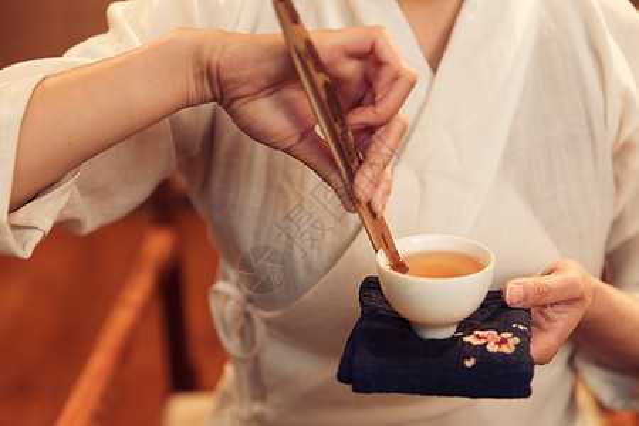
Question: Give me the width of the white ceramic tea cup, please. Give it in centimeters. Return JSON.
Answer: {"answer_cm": 6.3}

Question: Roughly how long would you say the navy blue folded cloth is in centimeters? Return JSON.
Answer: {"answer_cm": 10.6}

